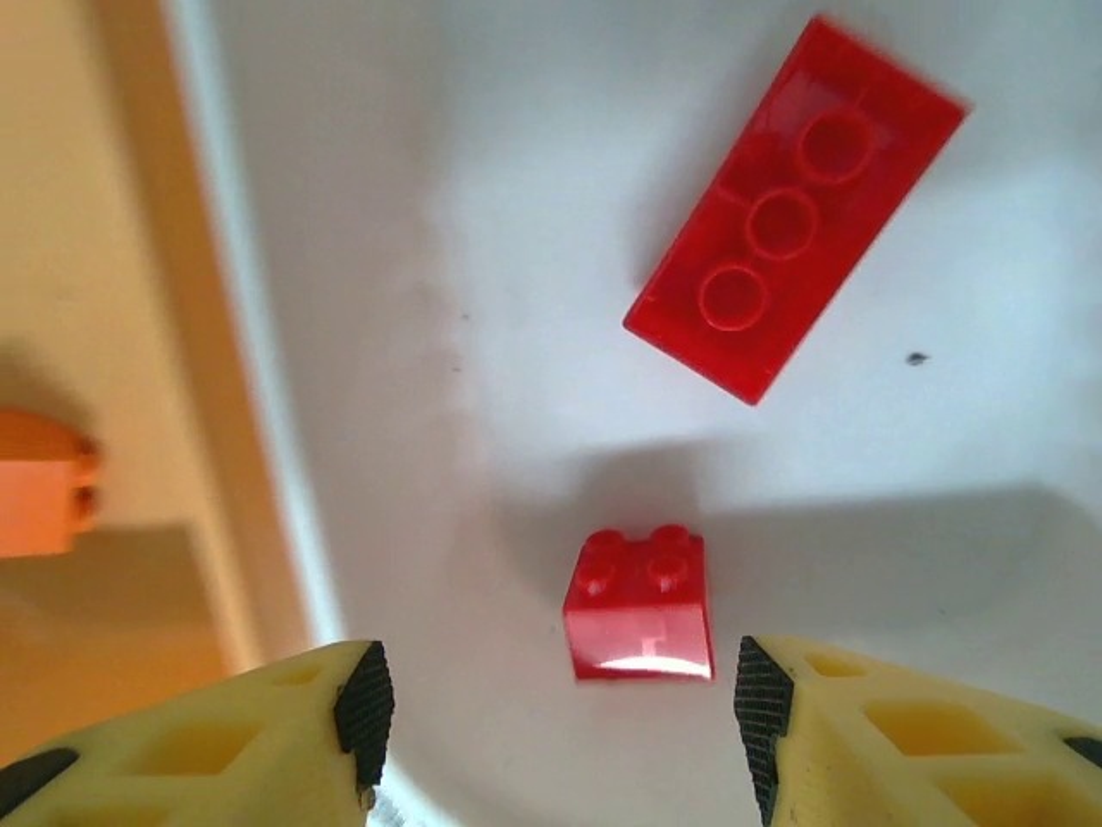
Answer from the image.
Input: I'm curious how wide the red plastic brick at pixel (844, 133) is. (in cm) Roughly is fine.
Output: Best guess: 3 centimetres.
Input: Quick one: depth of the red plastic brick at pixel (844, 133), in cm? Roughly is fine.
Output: That's 12 centimetres.
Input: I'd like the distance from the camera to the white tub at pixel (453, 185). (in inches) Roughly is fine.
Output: The white tub at pixel (453, 185) sits about 6 inches away.
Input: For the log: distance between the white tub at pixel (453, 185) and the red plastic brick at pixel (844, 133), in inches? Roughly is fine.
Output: Roughly 3 inches in a straight line.
